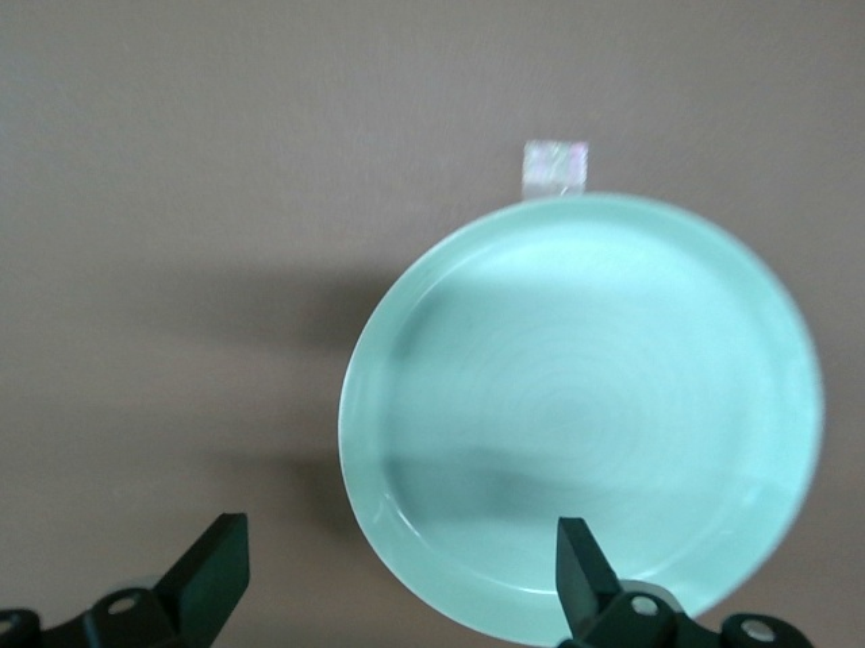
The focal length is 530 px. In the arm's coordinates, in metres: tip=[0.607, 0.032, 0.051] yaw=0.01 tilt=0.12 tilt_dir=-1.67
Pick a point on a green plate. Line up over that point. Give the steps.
Green plate: at (589, 357)
Spot straight below the gripper: (413, 451)
Error right in the picture ~ 0.072 m
Error up in the picture ~ 0.038 m
Picture right, in the arm's axes = (cos(yaw), sin(yaw)) = (cos(0.01), sin(0.01)) = (1.000, 0.010)
Picture up, in the arm's axes = (-sin(yaw), cos(yaw)) = (-0.010, 1.000)
Move = error right * picture right + error up * picture up = 0.072 * (1.000, 0.010) + 0.038 * (-0.010, 1.000) = (0.072, 0.039) m
New position = tip + move = (0.607, 0.032) + (0.072, 0.039) = (0.679, 0.071) m
Length of the move = sqrt(0.072**2 + 0.039**2) = 0.082 m
Lined up already (within 0.02 m)? 0.082 >= 0.02, so no
